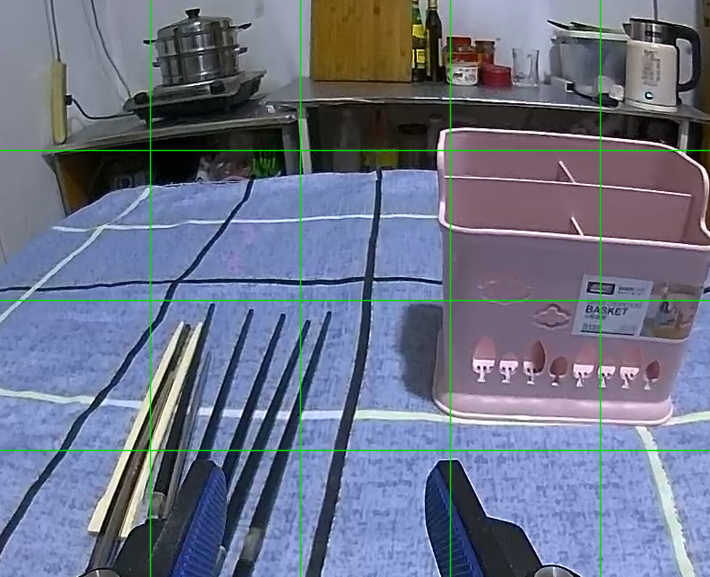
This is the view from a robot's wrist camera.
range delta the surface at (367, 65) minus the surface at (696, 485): 136.0 cm
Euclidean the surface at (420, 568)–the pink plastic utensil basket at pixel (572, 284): 14.8 cm
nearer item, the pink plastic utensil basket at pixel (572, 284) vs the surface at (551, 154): The pink plastic utensil basket at pixel (572, 284)
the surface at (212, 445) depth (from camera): 28.3 cm
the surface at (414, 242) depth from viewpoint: 50.1 cm
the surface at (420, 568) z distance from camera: 20.7 cm
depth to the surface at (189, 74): 140.2 cm
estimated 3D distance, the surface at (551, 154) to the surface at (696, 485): 20.5 cm
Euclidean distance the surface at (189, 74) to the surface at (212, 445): 136.4 cm
